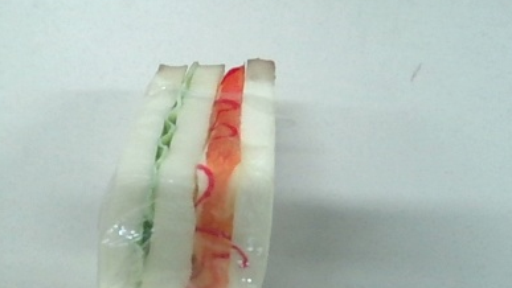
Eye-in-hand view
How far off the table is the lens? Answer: Roughly 26.8 cm
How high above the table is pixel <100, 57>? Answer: Roughly 0.0 cm
